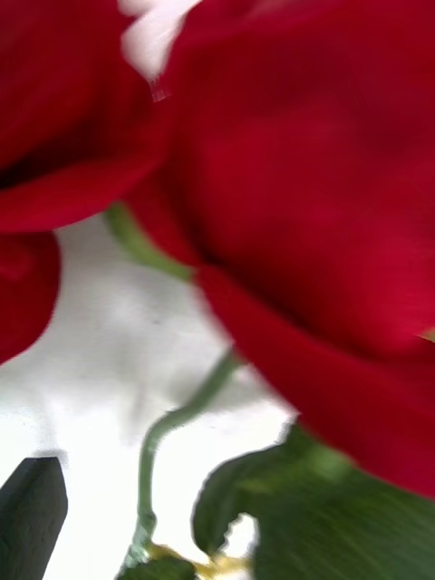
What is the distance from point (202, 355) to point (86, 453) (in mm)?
47

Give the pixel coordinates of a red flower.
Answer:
(298, 198)

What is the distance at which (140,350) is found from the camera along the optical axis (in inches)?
3.89

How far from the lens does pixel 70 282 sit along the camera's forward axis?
8.8cm

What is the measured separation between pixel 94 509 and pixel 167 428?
0.128ft

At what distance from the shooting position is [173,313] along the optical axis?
0.10 metres

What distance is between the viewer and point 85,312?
91 millimetres

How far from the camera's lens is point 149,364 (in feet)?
0.33

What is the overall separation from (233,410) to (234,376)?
0.042 feet

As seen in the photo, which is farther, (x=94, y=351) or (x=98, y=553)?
(x=98, y=553)

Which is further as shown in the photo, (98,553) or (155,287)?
(98,553)

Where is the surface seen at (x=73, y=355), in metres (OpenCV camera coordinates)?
(-0.037, 0.017, 0.095)

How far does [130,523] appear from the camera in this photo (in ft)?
0.40

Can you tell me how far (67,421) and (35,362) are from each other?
2.1cm

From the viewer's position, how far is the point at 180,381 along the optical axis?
0.347ft

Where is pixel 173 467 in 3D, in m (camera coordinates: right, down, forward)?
(-0.013, 0.059, 0.118)

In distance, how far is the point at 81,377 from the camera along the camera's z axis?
9.8 cm
